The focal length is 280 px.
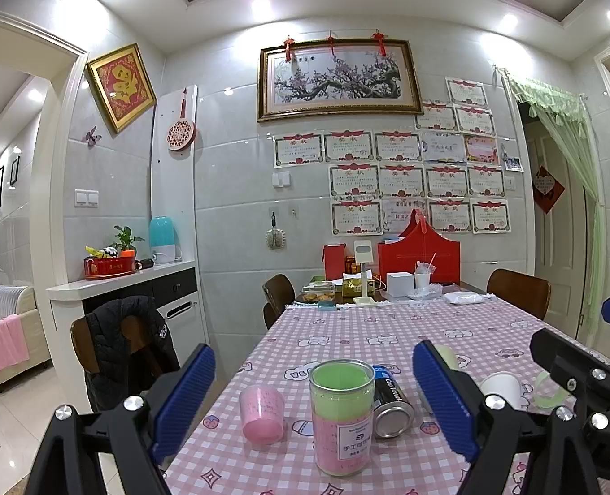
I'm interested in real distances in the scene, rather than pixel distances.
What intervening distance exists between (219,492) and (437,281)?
1279mm

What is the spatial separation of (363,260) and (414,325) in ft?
1.087

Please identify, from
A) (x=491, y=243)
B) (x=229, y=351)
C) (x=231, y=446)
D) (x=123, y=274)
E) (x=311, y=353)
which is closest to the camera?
(x=231, y=446)

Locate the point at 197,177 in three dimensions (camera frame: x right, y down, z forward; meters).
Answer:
(-0.667, -0.444, 1.600)

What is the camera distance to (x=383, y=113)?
1415mm

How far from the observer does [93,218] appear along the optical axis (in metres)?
1.125

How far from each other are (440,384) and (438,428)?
321mm

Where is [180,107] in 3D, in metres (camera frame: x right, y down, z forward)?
(-0.839, -0.957, 1.560)

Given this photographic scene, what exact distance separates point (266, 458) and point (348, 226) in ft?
4.272

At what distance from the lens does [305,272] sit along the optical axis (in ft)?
5.027

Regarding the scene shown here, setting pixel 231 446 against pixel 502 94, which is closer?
pixel 231 446

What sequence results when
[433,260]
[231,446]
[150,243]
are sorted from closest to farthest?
[231,446]
[433,260]
[150,243]

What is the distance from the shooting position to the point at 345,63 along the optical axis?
4.632 feet

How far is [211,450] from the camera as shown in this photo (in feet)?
0.917

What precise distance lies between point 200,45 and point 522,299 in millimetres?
2492

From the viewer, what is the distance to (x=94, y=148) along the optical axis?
1100 mm

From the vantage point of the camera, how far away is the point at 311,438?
31.2cm

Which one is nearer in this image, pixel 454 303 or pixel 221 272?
pixel 454 303

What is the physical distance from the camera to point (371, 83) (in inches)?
55.09

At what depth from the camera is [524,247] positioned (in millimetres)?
1323

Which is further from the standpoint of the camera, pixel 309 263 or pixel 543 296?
pixel 309 263

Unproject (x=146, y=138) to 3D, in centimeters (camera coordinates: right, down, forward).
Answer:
(-106.9, -76.0, 154.8)

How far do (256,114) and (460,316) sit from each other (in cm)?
149.9
